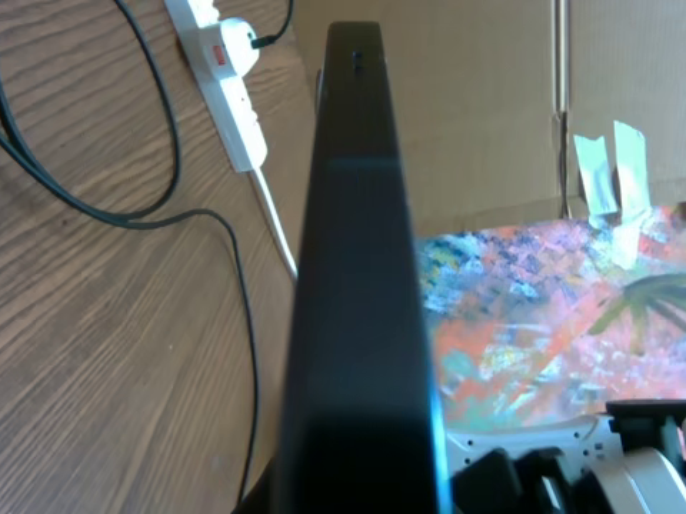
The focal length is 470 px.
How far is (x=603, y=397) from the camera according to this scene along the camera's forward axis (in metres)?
1.221

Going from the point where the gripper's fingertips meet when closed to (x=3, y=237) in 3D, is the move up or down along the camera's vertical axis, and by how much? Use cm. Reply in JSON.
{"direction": "up", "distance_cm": 4.4}

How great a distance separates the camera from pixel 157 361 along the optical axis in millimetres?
357

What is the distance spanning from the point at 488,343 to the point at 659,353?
42.2cm

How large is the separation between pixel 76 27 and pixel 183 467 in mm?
332

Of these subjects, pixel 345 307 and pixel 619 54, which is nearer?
pixel 345 307

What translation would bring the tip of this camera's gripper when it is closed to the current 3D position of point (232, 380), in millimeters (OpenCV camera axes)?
(-110, 87, 361)

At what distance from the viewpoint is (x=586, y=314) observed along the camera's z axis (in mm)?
1085

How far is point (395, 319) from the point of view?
60 millimetres

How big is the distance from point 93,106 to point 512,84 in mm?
710

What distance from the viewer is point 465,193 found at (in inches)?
37.01

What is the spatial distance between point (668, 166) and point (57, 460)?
1.024 metres

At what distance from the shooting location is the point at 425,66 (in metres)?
0.816

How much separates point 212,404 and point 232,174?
0.241 meters

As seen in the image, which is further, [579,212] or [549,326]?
[549,326]

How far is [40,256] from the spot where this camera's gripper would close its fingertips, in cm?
25.2

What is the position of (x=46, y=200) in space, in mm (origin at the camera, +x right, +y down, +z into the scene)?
(-177, -34, 281)

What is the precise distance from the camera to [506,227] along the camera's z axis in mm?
979

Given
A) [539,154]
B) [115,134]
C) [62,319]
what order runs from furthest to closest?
[539,154]
[115,134]
[62,319]

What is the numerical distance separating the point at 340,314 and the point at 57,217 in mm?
287

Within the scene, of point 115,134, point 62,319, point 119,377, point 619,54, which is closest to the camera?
point 62,319

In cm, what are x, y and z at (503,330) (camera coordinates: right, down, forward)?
(40.0, 18.3, 114.1)

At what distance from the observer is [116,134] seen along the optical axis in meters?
0.346

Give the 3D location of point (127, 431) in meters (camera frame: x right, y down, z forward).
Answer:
(-0.146, 0.119, 0.317)

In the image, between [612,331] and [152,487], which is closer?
[152,487]

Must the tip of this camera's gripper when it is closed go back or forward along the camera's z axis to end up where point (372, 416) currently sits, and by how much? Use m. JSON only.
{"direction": "back", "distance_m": 0.044}

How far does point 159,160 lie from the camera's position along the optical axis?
0.391 meters
